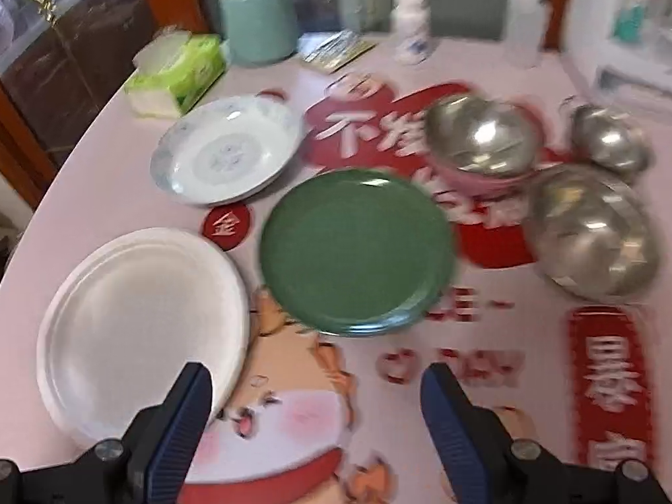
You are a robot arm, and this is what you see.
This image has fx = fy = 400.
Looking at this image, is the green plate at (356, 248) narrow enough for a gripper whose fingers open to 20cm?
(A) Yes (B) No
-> A
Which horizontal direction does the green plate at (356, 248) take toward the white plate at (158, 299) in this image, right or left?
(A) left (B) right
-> A
